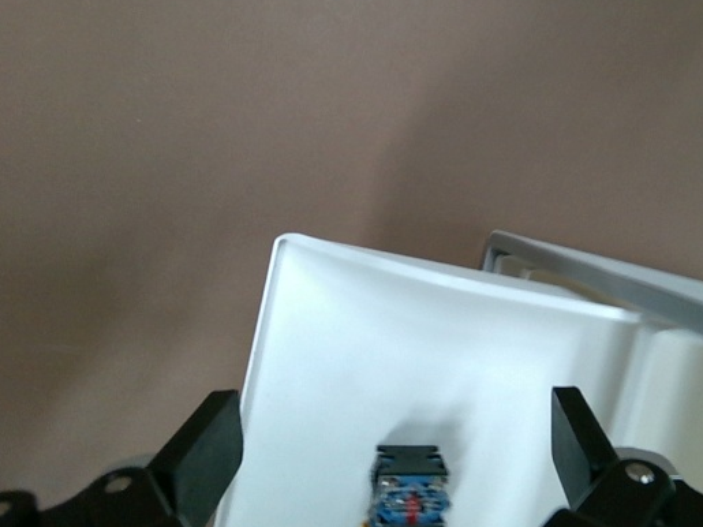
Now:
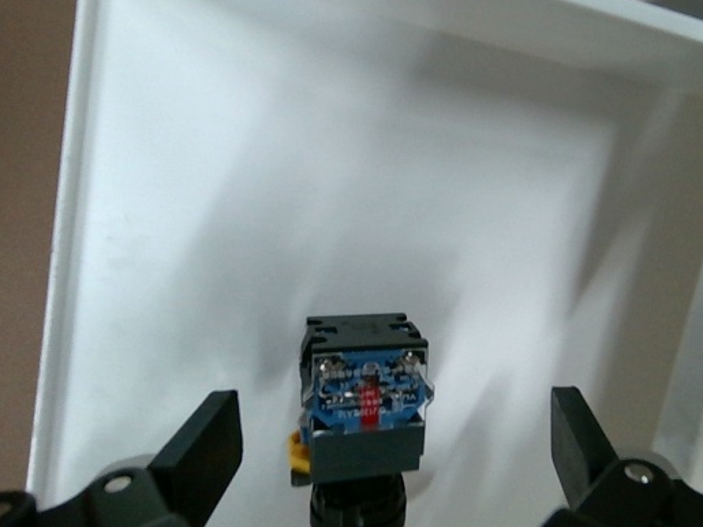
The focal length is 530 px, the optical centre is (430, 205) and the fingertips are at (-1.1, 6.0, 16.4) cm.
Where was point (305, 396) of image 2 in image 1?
[374, 500]
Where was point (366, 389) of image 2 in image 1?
[411, 499]
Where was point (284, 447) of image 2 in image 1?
out of view
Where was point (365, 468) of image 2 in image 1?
out of view
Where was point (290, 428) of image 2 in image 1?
[360, 517]
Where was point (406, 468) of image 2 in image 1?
out of view
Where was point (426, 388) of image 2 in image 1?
[447, 501]
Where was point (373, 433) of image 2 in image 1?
out of view
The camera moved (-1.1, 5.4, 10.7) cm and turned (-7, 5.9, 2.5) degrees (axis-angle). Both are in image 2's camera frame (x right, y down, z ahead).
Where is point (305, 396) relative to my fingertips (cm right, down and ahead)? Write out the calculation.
Match in image 1: (374, 500)
Lens distortion: small
Corrected for the turn = (374, 500) rotated by (7, -5.9, -2.5) degrees = (334, 427)
Parallax in y = 427 - 396 = 31 px
Pixels from centre = 427 - 205 = 222 px
Depth = (focal length * move down - pixels from centre * move ahead) / parallax = (530 * 5.4 - 222 * 10.7) / 31 = (2862 - 2375.4) / 31 = 486.6 / 31 = 15.7 cm
Right of the camera = (x - centre x) * depth / focal length = (305 - 430) * 15.7 / 530 = -3.7 cm
Down from the camera = (y - centre y) * depth / focal length = (396 - 205) * 15.7 / 530 = 5.7 cm
Offset = (right, down, depth) - fingertips = (-3.7, 5.7, 15.7) - (-1.1, 6.0, 16.4) = (-2.6, -0.3, -0.7) cm
Between the fingers? maybe
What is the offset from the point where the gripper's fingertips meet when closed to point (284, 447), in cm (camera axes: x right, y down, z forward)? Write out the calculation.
Match in image 1: out of view, so can't triangulate
Depth by eye: about 17.2 cm
Right of the camera = (x - centre x) * depth / focal length = (284 - 430) * 17.2 / 530 = -4.7 cm
Down from the camera = (y - centre y) * depth / focal length = (447 - 205) * 17.2 / 530 = 7.9 cm
Offset = (right, down, depth) - fingertips = (-4.7, 7.9, 17.2) - (-1.1, 6.0, 16.4) = (-3.6, 1.9, 0.8) cm
Between the fingers? no
